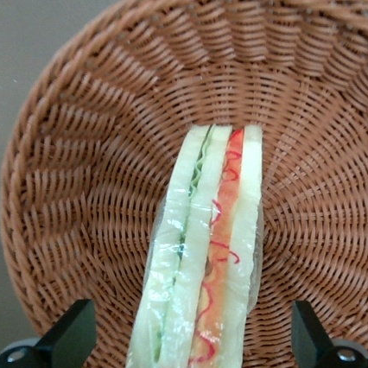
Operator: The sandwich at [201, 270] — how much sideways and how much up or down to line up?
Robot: Right by 3 millimetres / up by 19 millimetres
